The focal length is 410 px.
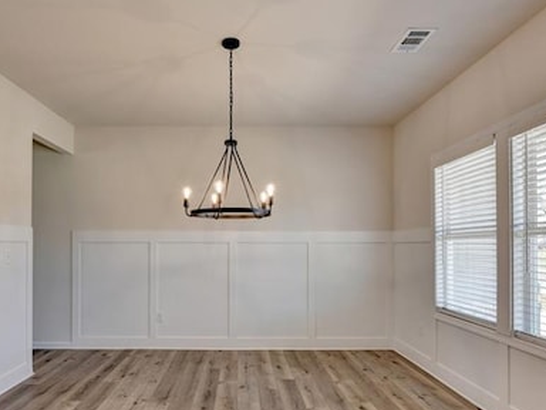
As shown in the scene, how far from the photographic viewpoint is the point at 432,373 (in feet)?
13.2

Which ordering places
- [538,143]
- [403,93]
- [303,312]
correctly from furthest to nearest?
[303,312]
[403,93]
[538,143]

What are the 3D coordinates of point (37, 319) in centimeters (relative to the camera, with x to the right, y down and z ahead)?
(-297, 144, 480)

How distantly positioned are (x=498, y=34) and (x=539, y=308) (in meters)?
1.91

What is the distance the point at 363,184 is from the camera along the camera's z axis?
535 cm

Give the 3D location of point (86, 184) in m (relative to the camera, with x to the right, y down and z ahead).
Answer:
(-2.37, -0.25, 5.02)

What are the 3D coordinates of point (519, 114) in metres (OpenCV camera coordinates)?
(1.68, -0.60, 3.05)

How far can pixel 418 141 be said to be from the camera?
4.70 meters

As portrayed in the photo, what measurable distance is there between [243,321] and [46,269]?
2580 mm

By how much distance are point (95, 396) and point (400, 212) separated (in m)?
3.89

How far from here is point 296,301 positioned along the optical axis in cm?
510

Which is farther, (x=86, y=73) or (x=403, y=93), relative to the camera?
(x=403, y=93)

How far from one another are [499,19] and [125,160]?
4.03 metres

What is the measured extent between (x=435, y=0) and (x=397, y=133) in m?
2.67

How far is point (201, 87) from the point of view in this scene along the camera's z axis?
3.93 meters

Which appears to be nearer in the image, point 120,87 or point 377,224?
point 120,87

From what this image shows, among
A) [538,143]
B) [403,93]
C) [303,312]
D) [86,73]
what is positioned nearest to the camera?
[538,143]

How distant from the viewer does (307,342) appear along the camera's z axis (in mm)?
5028

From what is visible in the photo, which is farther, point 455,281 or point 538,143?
point 455,281

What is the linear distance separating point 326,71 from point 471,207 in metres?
1.69

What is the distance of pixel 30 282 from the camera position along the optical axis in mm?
3853

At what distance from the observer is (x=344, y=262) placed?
17.2ft

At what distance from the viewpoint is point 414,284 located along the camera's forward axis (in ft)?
15.3
